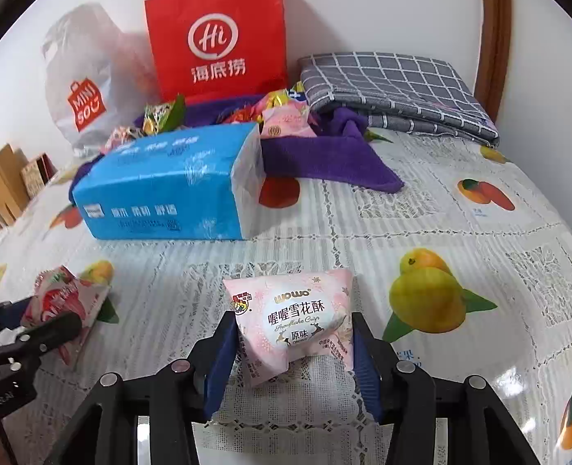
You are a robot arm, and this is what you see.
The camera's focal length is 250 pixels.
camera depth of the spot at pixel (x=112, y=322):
13 cm
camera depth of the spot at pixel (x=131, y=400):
6 cm
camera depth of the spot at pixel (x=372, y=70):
39 cm
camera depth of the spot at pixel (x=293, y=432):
8 cm
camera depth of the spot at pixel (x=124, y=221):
17 cm
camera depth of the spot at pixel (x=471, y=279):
13 cm
